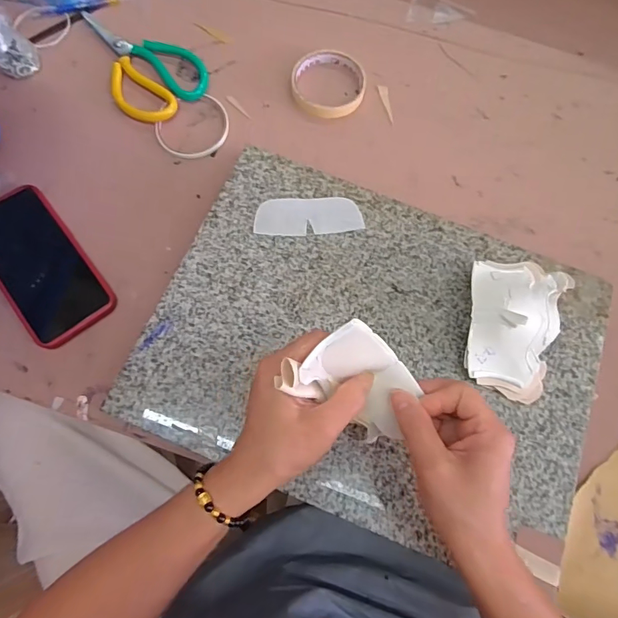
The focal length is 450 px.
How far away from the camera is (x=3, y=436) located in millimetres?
458

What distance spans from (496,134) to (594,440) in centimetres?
34.5

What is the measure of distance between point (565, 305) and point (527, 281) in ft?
0.208

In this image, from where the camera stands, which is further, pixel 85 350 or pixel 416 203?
pixel 416 203

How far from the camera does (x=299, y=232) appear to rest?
43.9 cm

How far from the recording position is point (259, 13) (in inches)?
21.92

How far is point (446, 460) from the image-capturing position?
27.5cm

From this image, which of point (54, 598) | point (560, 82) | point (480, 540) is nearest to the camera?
point (480, 540)

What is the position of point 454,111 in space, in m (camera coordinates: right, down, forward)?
(0.171, -0.232, 0.524)

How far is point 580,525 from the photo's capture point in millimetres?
391

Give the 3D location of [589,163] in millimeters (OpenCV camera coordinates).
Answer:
(323, -167, 512)

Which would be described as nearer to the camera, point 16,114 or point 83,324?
point 83,324

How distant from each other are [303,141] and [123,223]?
0.705ft

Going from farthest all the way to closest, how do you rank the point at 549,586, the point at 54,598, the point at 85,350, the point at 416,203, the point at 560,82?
1. the point at 560,82
2. the point at 416,203
3. the point at 85,350
4. the point at 549,586
5. the point at 54,598

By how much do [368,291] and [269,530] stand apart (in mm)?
285

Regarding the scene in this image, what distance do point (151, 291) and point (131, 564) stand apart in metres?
0.238

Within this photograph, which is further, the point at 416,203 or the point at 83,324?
the point at 416,203

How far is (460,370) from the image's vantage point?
40.3cm

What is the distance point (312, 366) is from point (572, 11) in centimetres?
56.7

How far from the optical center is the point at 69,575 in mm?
314

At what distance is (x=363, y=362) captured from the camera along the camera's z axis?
0.999ft

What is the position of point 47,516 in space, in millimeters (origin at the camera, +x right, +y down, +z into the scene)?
(-270, 215, 460)

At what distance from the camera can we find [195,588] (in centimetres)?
43.9
